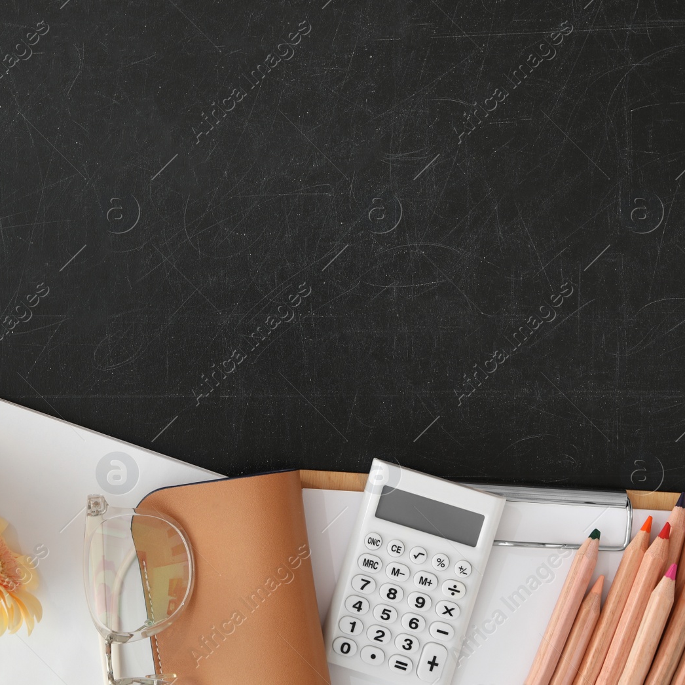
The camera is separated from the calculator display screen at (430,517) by 33.9 centimeters.
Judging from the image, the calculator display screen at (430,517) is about 4.4 centimeters long.
